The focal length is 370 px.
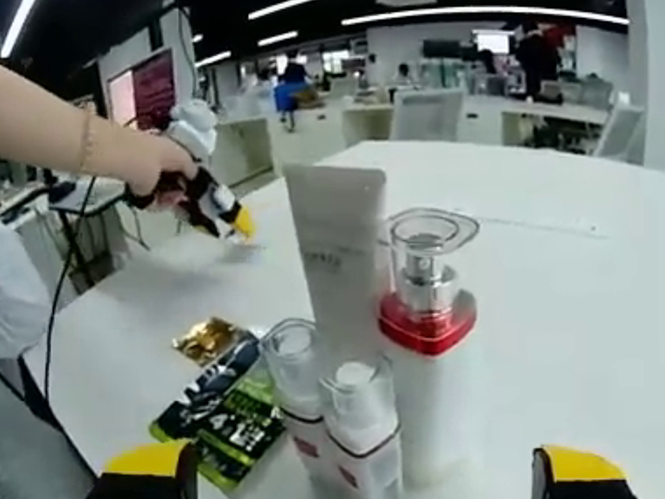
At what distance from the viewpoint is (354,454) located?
0.15m

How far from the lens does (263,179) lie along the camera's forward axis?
3.89 meters

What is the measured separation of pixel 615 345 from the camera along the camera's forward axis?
0.864 ft

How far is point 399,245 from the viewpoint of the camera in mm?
145

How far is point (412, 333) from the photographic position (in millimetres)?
147

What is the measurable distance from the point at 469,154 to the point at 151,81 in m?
0.83

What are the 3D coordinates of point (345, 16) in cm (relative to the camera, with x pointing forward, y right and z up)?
(496.1, 14.7, 366.6)

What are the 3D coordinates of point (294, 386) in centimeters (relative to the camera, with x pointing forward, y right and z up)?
(16.1, -1.8, -6.3)

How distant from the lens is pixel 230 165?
387.3 centimetres

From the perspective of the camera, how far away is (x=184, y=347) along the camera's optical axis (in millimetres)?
365

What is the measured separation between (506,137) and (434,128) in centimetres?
81.5

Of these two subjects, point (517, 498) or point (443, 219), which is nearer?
point (443, 219)

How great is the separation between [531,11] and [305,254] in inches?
240.27

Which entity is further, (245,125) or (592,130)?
(245,125)

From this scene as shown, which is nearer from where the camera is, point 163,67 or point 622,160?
point 163,67

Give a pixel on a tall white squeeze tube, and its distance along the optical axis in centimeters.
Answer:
(338, 260), 17.4 centimeters

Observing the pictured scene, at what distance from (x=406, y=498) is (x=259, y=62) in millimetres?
6038

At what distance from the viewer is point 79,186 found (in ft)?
2.54
